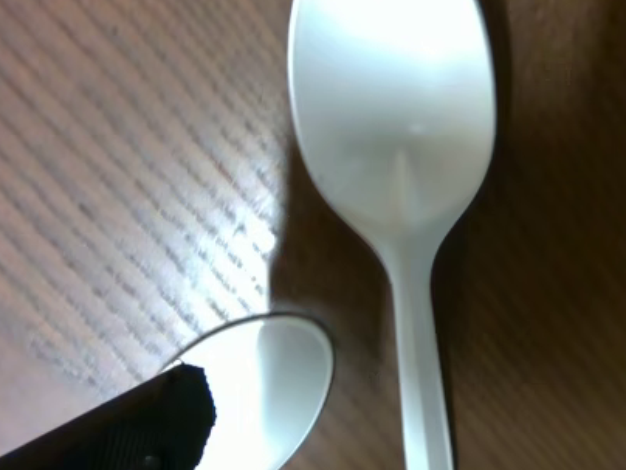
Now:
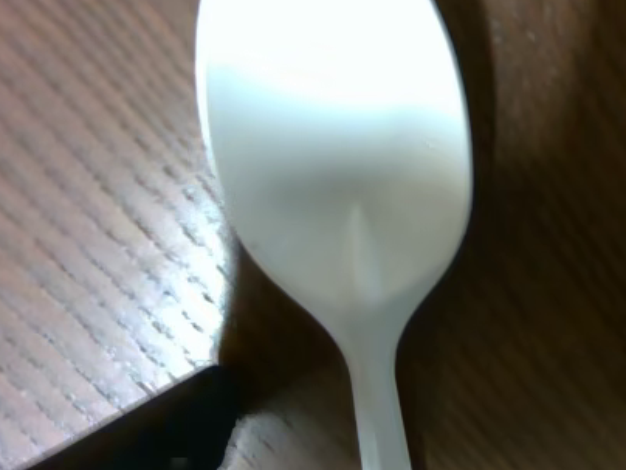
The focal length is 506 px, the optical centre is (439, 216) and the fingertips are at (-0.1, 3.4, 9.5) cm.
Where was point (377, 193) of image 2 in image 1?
[419, 135]
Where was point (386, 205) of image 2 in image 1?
[427, 146]
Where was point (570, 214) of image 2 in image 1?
[572, 160]
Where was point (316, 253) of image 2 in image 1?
[368, 187]
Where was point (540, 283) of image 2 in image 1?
[547, 218]
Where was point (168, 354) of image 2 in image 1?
[238, 281]
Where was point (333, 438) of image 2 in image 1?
[374, 354]
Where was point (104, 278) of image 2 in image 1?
[190, 215]
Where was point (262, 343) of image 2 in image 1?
[317, 271]
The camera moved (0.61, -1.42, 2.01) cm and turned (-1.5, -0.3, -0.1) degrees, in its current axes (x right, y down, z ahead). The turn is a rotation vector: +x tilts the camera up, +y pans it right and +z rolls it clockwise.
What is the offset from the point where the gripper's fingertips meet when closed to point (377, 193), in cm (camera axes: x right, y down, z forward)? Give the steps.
Same point in image 1: (419, 135)
Lens distortion: small
With the camera's turn undone = (419, 135) rotated by (1.5, 0.3, 0.1) degrees = (422, 121)
Shift in y = 121 − 193 = -72 px
Pixels from centre = 121 − 216 = -95 px
Depth = (focal length × move down − pixels from centre × move ahead) / shift = (506 × (-1.42) − (-95) × 2.01) / (-72) = (-718.52 − (-190.95)) / (-72) = -527.57 / (-72) = 7.3 cm
Right of the camera = (x − centre x) × depth / focal length = (377 − 439) × 7.3 / 506 = -0.9 cm
Down from the camera = (y − centre y) × depth / focal length = (193 − 216) × 7.3 / 506 = -0.3 cm
From the fingertips = (right, down, depth) − fingertips = (-0.9, -0.3, 7.3) − (-0.1, 3.4, 9.5) = (-0.8, -3.7, -2.2) cm
Between the fingers? no
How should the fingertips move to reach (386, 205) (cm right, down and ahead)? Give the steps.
Same point in image 1: (427, 146)
Lens distortion: small
With the camera's turn undone = (427, 146) rotated by (1.5, 0.3, 0.1) degrees = (430, 132)
Shift in y = 132 − 205 = -73 px
Pixels from centre = 132 − 216 = -84 px
Depth = (focal length × move down − pixels from centre × move ahead) / shift = (506 × (-1.42) − (-84) × 2.01) / (-73) = (-718.52 − (-168.84)) / (-73) = -549.68 / (-73) = 7.5 cm
Right of the camera = (x − centre x) × depth / focal length = (386 − 439) × 7.5 / 506 = -0.8 cm
Down from the camera = (y − centre y) × depth / focal length = (205 − 216) × 7.5 / 506 = -0.2 cm
From the fingertips = (right, down, depth) − fingertips = (-0.8, -0.2, 7.5) − (-0.1, 3.4, 9.5) = (-0.7, -3.6, -2.0) cm
Between the fingers? no
